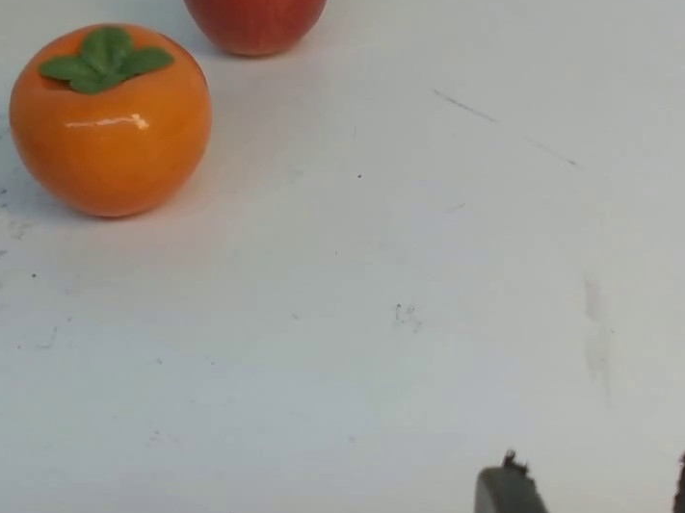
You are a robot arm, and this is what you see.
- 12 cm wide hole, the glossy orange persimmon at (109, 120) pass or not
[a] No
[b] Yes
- b
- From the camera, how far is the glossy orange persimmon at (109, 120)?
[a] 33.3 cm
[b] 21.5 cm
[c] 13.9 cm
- a
